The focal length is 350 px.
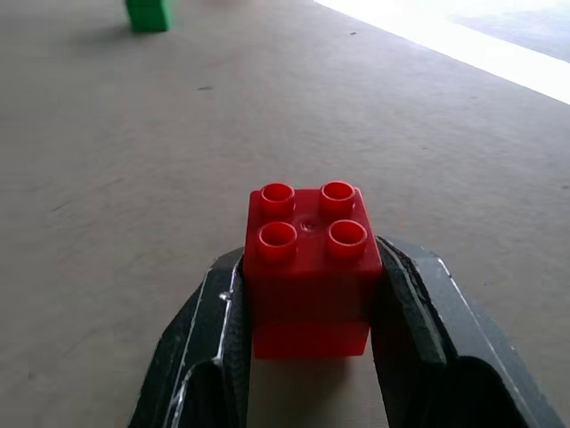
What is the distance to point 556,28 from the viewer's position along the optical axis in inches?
11.06

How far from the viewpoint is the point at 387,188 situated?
0.147 meters

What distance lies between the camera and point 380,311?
2.99 inches

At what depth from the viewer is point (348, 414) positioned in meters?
0.087

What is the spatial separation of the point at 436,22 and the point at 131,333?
1.093ft

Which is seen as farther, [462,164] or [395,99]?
[395,99]

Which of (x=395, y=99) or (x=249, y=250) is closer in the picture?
(x=249, y=250)

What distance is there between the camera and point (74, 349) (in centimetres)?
10.0

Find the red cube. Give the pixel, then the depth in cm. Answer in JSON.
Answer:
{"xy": [308, 268], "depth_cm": 7.6}

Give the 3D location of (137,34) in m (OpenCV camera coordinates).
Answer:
(-0.120, -0.151, 0.292)

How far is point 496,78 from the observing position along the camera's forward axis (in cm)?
22.0

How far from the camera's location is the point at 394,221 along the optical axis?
0.437ft

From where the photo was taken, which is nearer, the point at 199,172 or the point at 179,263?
the point at 179,263

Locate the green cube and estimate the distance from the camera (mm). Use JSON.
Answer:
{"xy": [148, 13], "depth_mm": 282}

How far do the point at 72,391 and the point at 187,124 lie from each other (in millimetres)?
136

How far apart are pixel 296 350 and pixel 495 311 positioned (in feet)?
0.204

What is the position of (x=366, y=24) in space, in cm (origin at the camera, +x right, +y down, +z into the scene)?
(7.5, -16.4, 30.0)

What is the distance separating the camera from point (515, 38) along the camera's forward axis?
268 mm

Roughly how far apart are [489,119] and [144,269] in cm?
18.4
